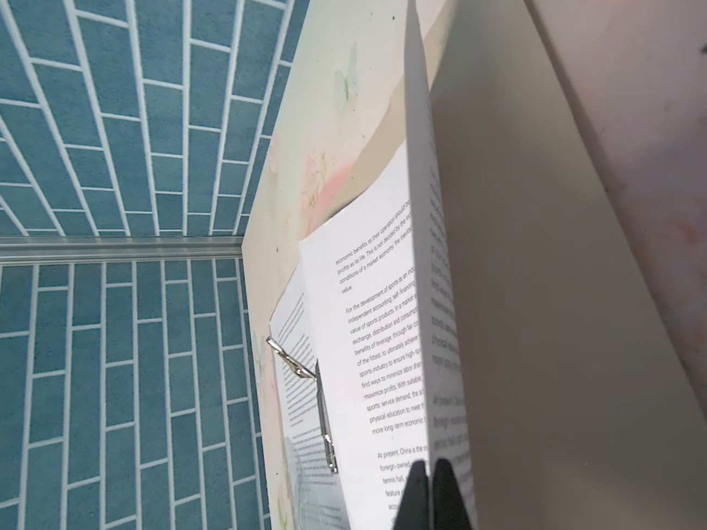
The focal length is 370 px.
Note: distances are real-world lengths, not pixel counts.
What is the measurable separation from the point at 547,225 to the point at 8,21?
0.463 metres

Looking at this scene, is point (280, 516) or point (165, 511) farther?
point (165, 511)

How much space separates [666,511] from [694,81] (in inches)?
4.09

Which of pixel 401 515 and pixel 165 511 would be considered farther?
pixel 165 511

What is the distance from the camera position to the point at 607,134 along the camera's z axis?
9.6 cm

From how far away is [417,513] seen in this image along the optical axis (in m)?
0.073

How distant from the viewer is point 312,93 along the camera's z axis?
1.106 feet

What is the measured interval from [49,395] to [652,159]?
790mm

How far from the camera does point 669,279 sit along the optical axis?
3.20 inches

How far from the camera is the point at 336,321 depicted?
22.7 centimetres

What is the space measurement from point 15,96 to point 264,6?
0.875 feet

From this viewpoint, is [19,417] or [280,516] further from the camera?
[19,417]

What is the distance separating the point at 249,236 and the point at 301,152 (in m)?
0.329

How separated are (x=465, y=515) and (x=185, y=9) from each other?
17.00 inches

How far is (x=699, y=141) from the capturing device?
0.074 m

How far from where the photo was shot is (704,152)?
73 millimetres

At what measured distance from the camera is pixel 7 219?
24.87 inches

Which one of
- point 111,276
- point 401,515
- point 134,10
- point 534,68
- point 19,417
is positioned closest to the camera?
point 401,515

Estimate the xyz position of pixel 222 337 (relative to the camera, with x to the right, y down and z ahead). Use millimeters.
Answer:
(-234, 128, 747)

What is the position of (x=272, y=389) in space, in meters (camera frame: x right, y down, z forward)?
(-0.108, 0.165, 0.551)

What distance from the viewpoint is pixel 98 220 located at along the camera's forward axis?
0.671m

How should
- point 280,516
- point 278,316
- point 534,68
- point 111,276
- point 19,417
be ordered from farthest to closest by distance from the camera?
point 111,276, point 19,417, point 280,516, point 278,316, point 534,68

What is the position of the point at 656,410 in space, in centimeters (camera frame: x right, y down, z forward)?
(8.1, 3.7, 8.4)
